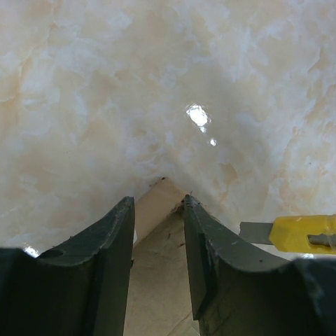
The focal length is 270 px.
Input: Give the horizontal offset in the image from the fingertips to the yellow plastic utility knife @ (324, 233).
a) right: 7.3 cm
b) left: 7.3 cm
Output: a) right: 7.3 cm
